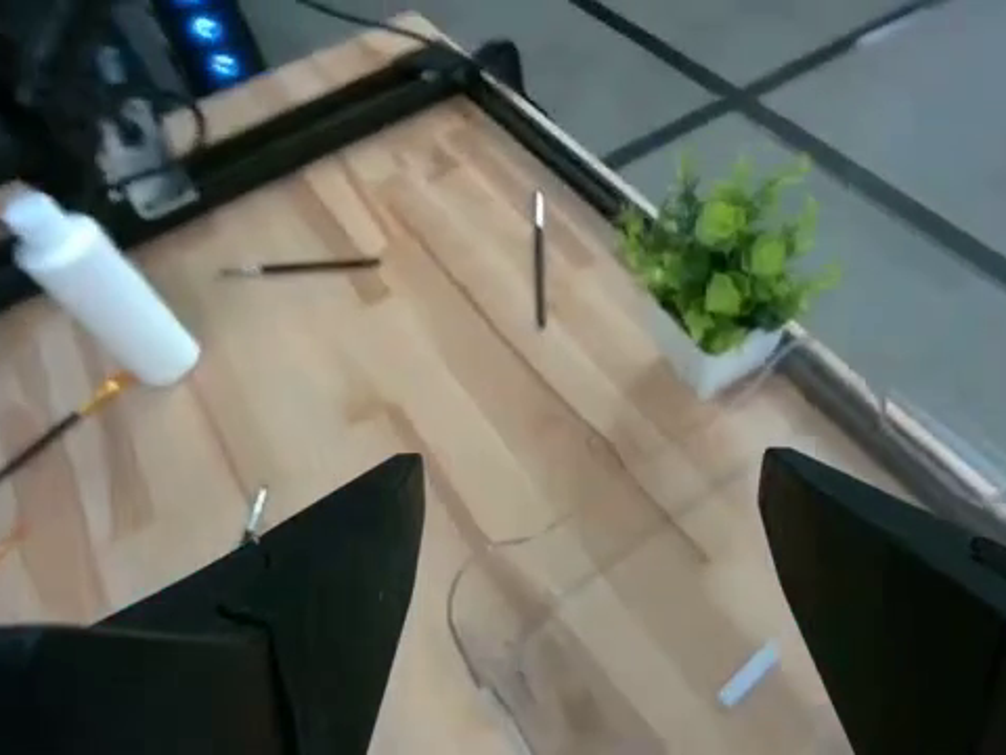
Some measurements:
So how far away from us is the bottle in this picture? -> About 41.6 cm.
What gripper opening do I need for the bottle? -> About 4.9 cm.
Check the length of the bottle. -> About 16.1 cm.
